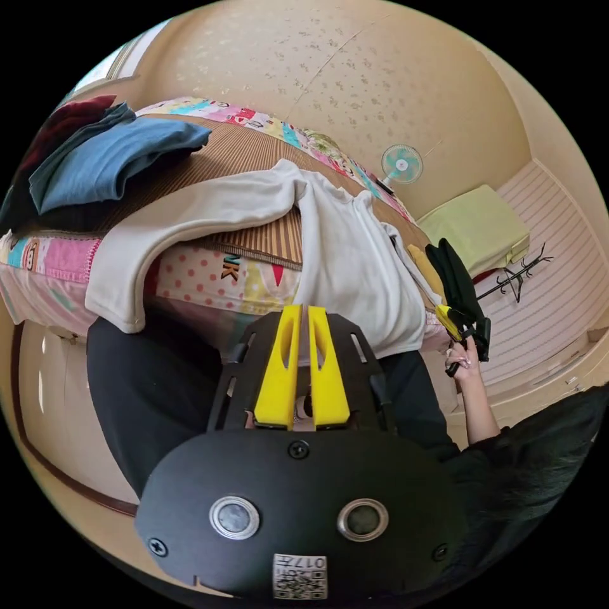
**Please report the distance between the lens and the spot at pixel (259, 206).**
Approximately 0.298 m

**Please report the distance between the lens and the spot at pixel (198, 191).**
Approximately 0.243 m

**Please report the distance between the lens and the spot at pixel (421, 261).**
Approximately 0.767 m

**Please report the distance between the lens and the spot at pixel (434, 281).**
Approximately 0.727 m

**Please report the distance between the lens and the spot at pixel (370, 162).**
Approximately 1.371 m

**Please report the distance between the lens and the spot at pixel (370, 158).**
Approximately 1.328 m

